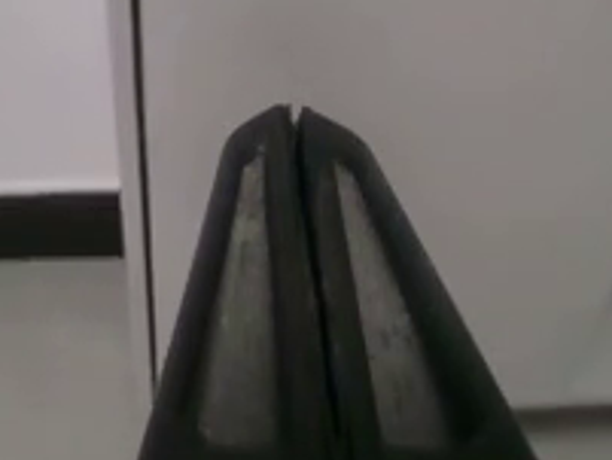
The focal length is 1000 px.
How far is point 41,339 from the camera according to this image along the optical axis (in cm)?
69.3

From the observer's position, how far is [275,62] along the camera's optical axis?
14.08 inches

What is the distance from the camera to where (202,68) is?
0.354 metres

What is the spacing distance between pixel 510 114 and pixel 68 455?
38.6 centimetres

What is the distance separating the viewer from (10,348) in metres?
0.688

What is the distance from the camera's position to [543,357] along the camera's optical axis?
1.683ft

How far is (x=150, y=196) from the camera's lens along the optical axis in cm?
39.2

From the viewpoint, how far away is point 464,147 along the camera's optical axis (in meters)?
0.402

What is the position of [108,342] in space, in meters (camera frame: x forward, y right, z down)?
(0.697, -0.139, 0.078)

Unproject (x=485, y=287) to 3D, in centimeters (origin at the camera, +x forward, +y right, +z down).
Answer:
(46.6, 8.0, 2.6)

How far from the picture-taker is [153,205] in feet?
1.300

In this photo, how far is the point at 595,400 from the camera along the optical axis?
553 mm

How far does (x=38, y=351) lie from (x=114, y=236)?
0.336ft

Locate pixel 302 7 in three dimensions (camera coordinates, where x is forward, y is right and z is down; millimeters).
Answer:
(343, -2, -76)

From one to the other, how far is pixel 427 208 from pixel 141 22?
0.150 m
